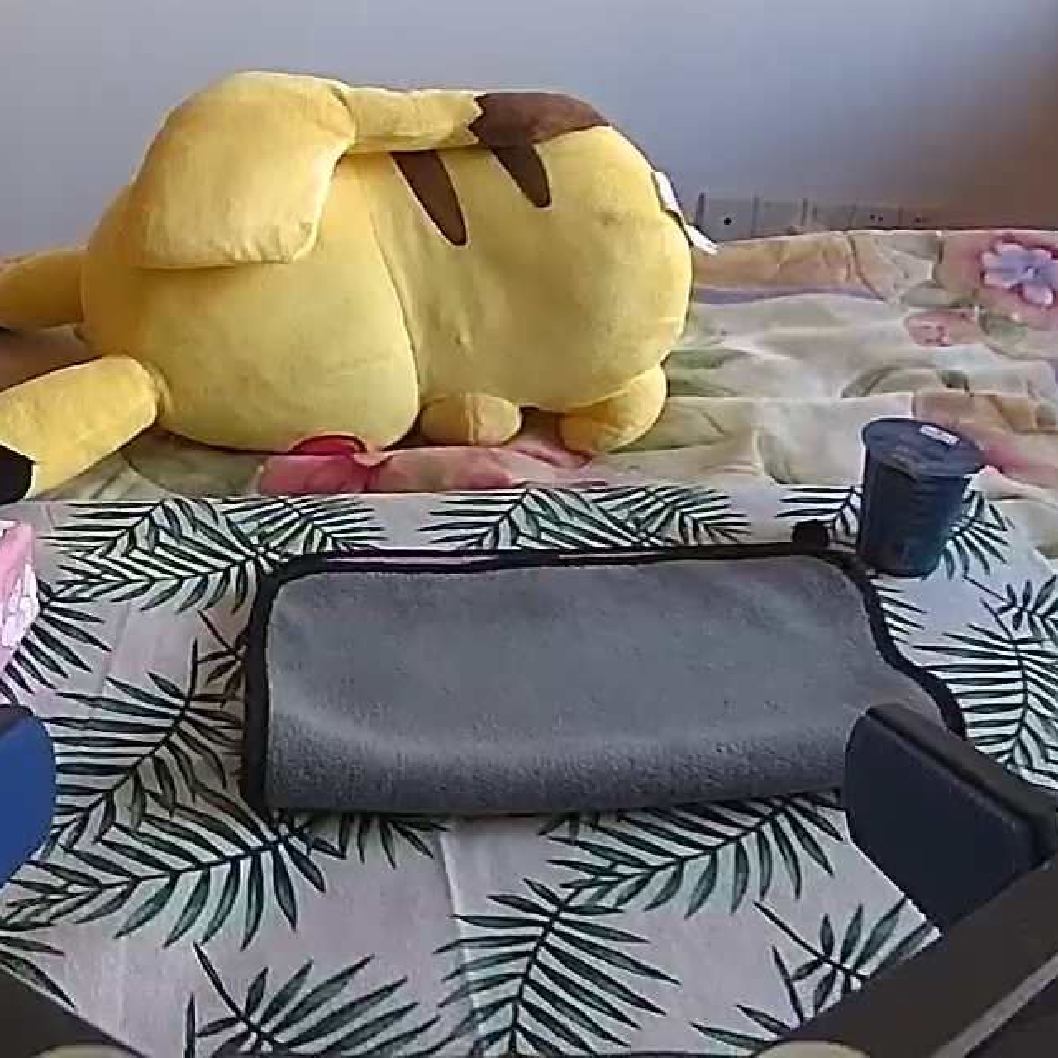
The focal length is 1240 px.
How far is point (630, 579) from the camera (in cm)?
55.8
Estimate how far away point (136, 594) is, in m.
0.534
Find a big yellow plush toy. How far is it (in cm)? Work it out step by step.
Position in the image: (313, 260)
Edge pixels: (271, 75), (303, 438)
Span in the image = √((303 − 271)² + (438 − 75)²) = 364 px
True span ≈ 20.8 cm
Distance from the camera = focal length × true span / span in the image = 1240 × 20.8 / 364 = 70.9 cm
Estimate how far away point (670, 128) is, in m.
1.659
